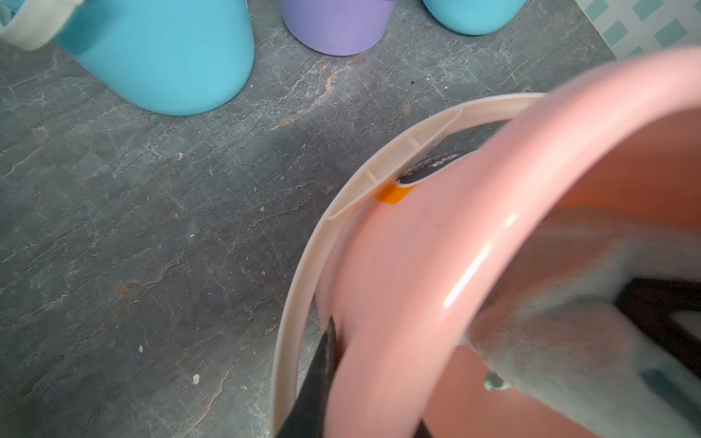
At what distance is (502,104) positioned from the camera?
10.6 centimetres

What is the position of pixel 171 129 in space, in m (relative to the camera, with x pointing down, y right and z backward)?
(-0.094, -0.216, -0.291)

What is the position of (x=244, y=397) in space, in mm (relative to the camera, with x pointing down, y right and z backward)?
(167, -105, -237)

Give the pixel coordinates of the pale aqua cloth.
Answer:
(562, 303)

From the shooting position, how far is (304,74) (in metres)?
0.34

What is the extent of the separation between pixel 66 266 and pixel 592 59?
0.80 m

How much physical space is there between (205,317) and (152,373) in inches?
2.41

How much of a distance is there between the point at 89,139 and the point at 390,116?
359mm

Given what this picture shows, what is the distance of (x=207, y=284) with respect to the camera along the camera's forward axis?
256 millimetres

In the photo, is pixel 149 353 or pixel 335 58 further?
pixel 335 58

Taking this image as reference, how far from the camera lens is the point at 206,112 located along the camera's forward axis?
0.30m

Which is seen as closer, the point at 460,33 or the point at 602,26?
the point at 460,33

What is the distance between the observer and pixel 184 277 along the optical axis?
0.25 metres

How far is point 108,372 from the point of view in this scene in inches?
8.92

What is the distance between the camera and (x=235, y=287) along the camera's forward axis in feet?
0.85

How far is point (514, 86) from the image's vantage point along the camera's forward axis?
0.39m

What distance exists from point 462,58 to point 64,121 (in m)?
0.53

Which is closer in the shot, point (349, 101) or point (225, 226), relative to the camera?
point (225, 226)
